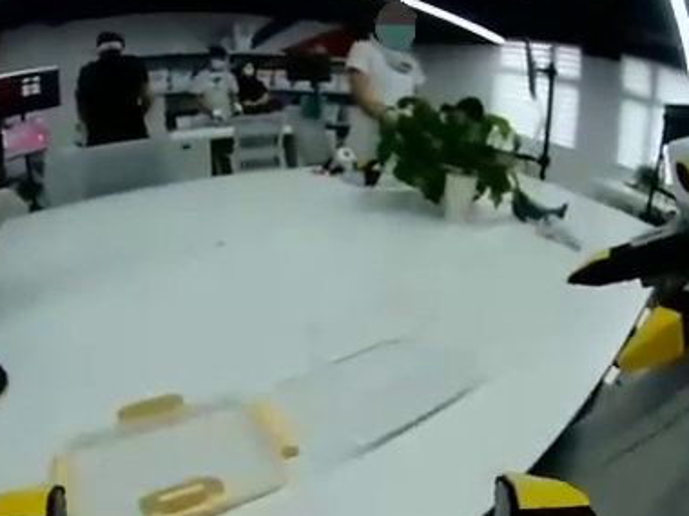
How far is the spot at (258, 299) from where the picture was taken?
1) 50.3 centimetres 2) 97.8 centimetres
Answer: 1)
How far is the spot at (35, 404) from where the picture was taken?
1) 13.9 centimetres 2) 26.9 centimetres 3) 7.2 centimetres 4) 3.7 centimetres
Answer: 2)
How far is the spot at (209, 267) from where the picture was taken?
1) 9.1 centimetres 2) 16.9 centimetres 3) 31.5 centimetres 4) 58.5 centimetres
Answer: 4)
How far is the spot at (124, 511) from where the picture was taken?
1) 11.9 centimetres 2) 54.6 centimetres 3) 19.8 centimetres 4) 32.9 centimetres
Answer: 3)
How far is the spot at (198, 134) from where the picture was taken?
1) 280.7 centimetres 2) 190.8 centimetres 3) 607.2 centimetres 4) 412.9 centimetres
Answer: 1)
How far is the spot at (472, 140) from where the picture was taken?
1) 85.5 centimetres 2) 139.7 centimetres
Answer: 1)
